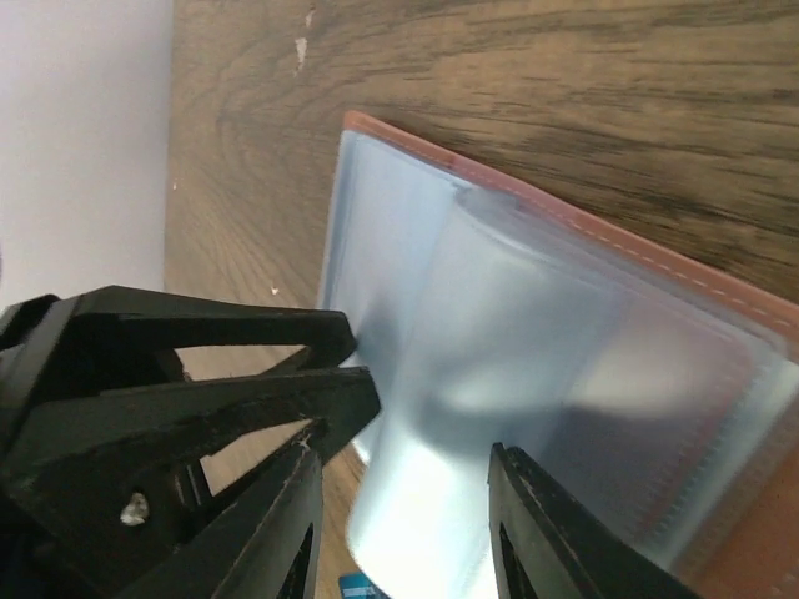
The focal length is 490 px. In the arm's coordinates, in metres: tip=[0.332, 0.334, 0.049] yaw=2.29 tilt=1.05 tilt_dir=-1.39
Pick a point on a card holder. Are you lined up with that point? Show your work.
Card holder: pixel (517, 321)
Going straight down, the gripper lands at: (470, 460)
Error right in the picture ≈ 0.014 m
Error up in the picture ≈ 0.031 m
Picture right, in the arm's axes = (cos(yaw), sin(yaw)) = (cos(2.29), sin(2.29)) = (-0.659, 0.752)
Picture up, in the arm's axes = (-sin(yaw), cos(yaw)) = (-0.752, -0.659)
Move = error right × picture right + error up × picture up = 0.014 × (-0.659, 0.752) + 0.031 × (-0.752, -0.659) = (-0.033, -0.010) m
New position = tip + move = (0.332, 0.334) + (-0.033, -0.010) = (0.299, 0.324) m
Length of the move = √((-0.033)² + (-0.010)²) = 0.034 m
Lined up (within 0.02 m)? 0.034 ≥ 0.02, so no
